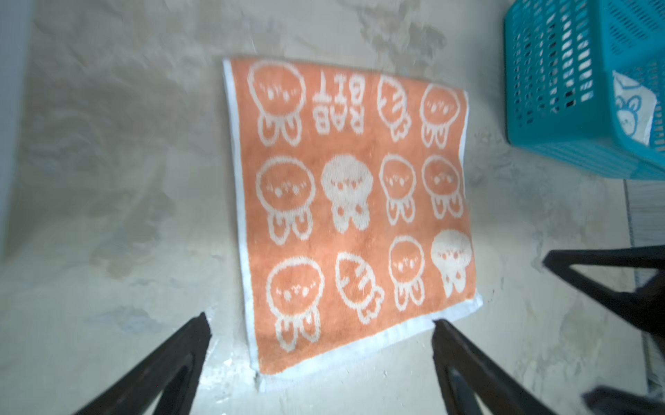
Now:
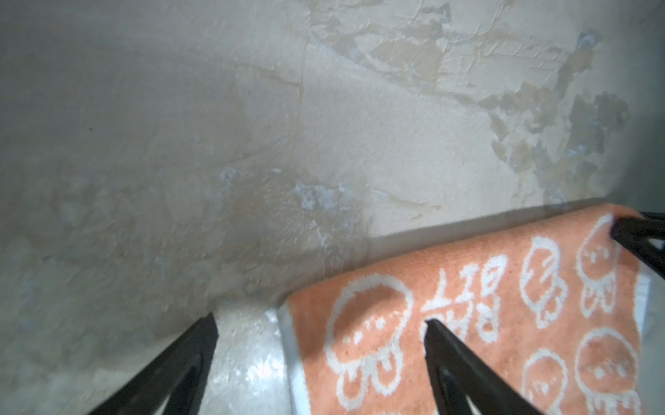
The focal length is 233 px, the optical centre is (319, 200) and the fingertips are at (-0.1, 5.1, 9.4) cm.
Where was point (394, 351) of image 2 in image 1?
[296, 118]
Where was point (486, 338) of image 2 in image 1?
[356, 130]
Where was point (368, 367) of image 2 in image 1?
[279, 122]
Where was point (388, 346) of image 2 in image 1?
[292, 114]
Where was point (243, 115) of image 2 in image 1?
out of view
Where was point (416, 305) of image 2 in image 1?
[308, 92]
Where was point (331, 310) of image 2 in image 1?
[253, 64]
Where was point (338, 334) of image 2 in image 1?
[257, 80]
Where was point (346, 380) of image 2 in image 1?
[264, 124]
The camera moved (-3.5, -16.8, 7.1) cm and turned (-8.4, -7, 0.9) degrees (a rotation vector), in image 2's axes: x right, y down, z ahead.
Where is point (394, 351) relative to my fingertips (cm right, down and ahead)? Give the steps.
In image 1: (296, 118)
Lens distortion: small
Without the rotation = (296, 118) rotated by (8.4, 7, -0.9) degrees = (322, 78)
Parallax in y = 78 - 351 = -273 px
Pixels from centre = 78 - 200 = -122 px
Depth = (focal length * move down - pixels from centre * move ahead) / parallax = (233 * (-16.8) - (-122) * 7.1) / (-273) = (-3914.4 - (-866.2)) / (-273) = -3048.2 / (-273) = 11.2 cm
Right of the camera: about 3.6 cm
Down from the camera: about 6.9 cm
Offset = (right, down, depth) - fingertips = (3.6, 6.9, 11.2) - (-0.1, 5.1, 9.4) = (3.7, 1.8, 1.8) cm
Is that point where the fingertips would close? no
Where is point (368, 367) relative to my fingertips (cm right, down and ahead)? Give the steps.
In image 1: (279, 122)
Lens distortion: small
Without the rotation = (279, 122) rotated by (8.4, 7, -0.9) degrees = (305, 84)
Parallax in y = 84 - 367 = -283 px
Pixels from centre = 84 - 200 = -116 px
Depth = (focal length * move down - pixels from centre * move ahead) / parallax = (233 * (-16.8) - (-116) * 7.1) / (-283) = (-3914.4 - (-823.6)) / (-283) = -3090.8 / (-283) = 10.9 cm
Right of the camera: about 2.3 cm
Down from the camera: about 7.4 cm
Offset = (right, down, depth) - fingertips = (2.3, 7.4, 10.9) - (-0.1, 5.1, 9.4) = (2.4, 2.3, 1.5) cm
Is that point where the fingertips would close? no
